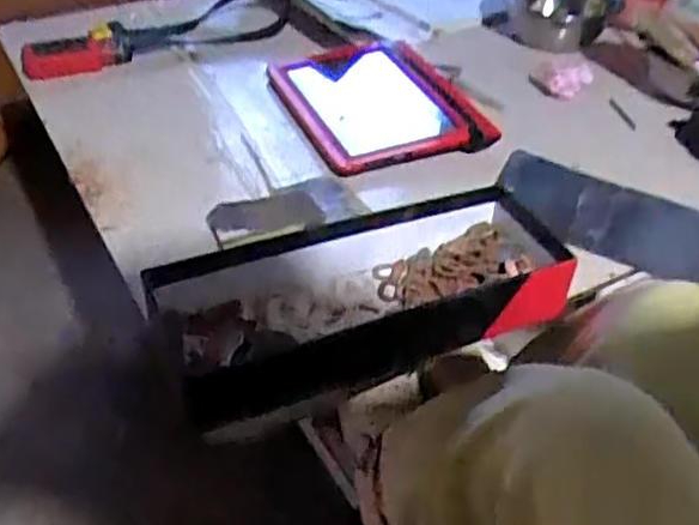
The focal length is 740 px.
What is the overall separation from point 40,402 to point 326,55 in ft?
1.981

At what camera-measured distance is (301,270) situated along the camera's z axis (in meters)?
0.635

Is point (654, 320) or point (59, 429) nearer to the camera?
point (654, 320)

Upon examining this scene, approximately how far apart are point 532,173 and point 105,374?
2.042 ft

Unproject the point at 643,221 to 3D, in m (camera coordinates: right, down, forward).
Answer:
(0.305, -0.043, 0.768)

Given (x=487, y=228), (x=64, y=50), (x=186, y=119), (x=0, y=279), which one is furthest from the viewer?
(x=0, y=279)

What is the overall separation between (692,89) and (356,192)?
45.2 centimetres

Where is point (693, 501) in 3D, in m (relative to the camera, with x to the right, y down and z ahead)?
(0.203, 0.141, 0.436)

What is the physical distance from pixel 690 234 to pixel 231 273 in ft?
1.558

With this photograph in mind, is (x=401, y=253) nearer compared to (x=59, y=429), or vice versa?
(x=401, y=253)

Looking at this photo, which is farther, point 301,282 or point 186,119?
point 186,119

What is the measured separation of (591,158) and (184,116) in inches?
21.27

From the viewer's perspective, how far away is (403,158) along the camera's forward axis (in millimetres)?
808

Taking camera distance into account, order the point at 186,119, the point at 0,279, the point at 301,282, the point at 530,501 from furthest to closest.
the point at 0,279 > the point at 186,119 > the point at 301,282 > the point at 530,501

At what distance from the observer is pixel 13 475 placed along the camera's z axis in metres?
0.968

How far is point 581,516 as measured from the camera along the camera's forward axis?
0.454 m

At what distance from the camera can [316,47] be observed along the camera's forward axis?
1.021 metres

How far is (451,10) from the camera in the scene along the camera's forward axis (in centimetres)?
114.6

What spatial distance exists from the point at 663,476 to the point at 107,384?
30.22 inches

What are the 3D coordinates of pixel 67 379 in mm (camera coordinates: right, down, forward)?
(-380, 157, 997)

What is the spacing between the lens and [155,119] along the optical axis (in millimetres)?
830

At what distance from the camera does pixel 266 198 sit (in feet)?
2.507

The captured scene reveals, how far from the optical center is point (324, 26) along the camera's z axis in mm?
1039
